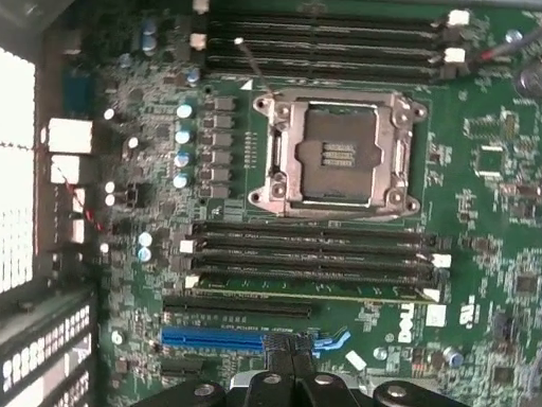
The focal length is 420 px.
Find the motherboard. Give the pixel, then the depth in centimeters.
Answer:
(516, 161), 25.5 centimeters

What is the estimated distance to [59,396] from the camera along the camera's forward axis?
0.701 feet

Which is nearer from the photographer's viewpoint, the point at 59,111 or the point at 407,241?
the point at 59,111

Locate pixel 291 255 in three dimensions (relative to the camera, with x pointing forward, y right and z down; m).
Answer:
(0.256, 0.013, 0.032)

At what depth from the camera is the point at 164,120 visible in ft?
0.82

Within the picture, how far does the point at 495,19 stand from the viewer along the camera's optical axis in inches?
9.83

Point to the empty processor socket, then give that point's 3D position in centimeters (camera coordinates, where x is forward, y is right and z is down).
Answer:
[338, 154], at (25.1, 4.0, -2.9)

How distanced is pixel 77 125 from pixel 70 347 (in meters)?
0.12

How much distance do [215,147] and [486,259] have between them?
0.18 m

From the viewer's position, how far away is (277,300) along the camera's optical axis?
25.9 centimetres

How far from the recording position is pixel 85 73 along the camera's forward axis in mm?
248

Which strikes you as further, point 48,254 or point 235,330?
point 235,330

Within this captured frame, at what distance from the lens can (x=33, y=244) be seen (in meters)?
0.22

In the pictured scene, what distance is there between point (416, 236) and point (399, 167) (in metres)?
0.04

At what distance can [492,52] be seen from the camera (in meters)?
0.22

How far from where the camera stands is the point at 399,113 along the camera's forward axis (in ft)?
0.81

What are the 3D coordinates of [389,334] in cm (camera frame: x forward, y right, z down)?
(26.1, 7.4, 8.2)

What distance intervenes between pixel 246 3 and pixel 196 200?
12.1 cm
